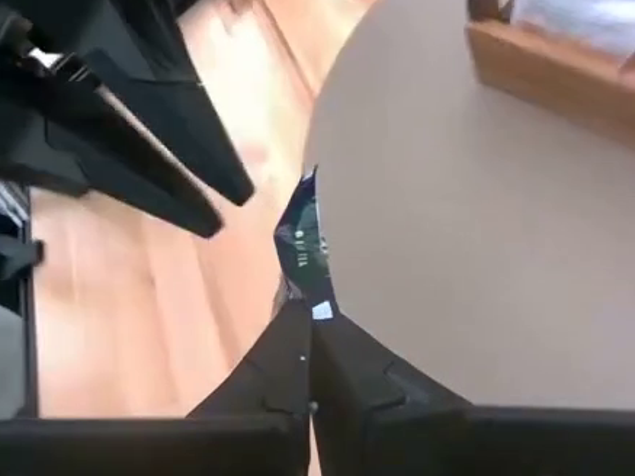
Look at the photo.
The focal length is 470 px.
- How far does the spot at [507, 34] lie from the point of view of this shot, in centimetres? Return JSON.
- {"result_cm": 25.4}
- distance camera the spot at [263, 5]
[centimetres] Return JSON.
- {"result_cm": 43.0}
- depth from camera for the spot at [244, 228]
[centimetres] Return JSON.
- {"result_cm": 34.9}
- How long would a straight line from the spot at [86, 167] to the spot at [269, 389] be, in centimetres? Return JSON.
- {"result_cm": 8.6}
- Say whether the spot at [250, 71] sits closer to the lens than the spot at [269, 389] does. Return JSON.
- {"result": false}
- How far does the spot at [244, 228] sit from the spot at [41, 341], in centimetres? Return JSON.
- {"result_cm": 23.5}
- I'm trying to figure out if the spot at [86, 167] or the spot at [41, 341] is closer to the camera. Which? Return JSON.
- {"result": "spot at [86, 167]"}
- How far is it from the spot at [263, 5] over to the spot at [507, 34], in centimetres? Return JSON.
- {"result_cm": 25.4}
